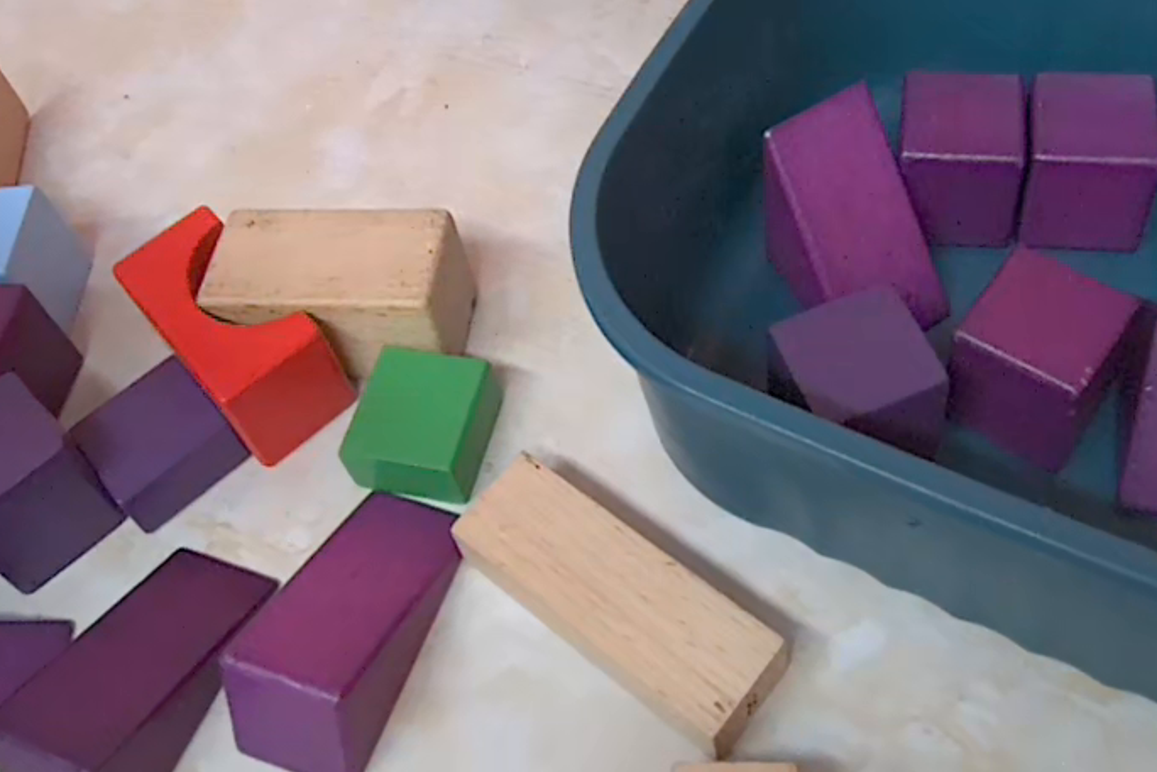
Q1. How wide is the purple brick at pixel (317,671) where the fingers would close on it?
A1. Approx. 3.3 cm.

Q2. Tell me how wide the green block is.
A2. Approx. 3.3 cm.

Q3. Please compare the purple brick at pixel (317,671) and the green block and say which is nearer to the camera.
A3. The purple brick.

Q4. Estimate the physical length of the purple brick at pixel (317,671) from the picture.
A4. Approx. 6.3 cm.

